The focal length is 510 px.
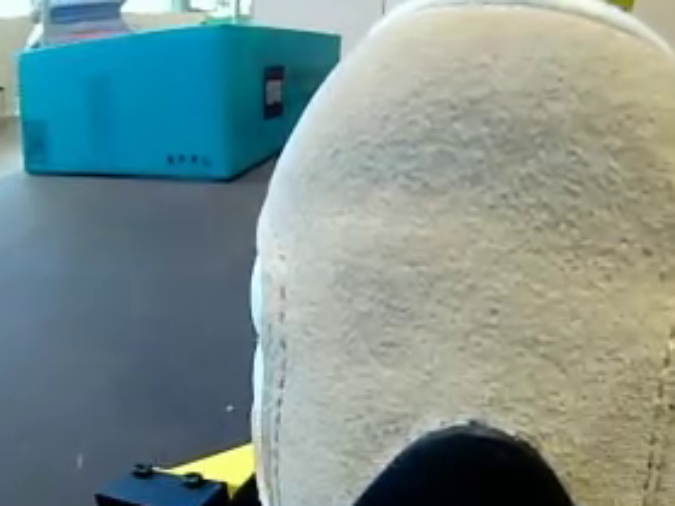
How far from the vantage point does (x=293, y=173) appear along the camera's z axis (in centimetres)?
7.8

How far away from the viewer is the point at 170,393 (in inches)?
7.22

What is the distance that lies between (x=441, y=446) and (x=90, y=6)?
3455mm

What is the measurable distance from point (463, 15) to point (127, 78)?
462mm

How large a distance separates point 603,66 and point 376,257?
42 mm

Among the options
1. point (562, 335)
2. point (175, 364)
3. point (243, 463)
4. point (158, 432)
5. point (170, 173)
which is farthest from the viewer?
point (170, 173)

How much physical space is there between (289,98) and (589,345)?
54.7 centimetres

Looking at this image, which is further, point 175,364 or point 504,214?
point 175,364

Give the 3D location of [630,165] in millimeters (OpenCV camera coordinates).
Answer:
(39, -12, 60)

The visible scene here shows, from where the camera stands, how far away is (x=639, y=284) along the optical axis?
0.199 feet

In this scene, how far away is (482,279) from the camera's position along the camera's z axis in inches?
2.55

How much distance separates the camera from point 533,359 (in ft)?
0.205

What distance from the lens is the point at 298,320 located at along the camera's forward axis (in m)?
0.074

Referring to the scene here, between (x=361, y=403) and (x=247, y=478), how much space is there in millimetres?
41

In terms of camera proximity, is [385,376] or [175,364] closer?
[385,376]

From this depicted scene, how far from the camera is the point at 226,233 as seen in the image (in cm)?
33.8

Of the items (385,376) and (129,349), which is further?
(129,349)

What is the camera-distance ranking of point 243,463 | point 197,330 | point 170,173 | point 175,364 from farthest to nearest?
point 170,173, point 197,330, point 175,364, point 243,463

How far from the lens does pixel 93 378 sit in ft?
0.626

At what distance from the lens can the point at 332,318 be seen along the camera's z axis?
7.2 cm

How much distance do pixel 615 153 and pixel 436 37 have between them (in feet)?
0.099

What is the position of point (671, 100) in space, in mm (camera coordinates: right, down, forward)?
(46, -22, 59)

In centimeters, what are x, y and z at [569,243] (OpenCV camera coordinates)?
(3.0, -0.1, 6.2)
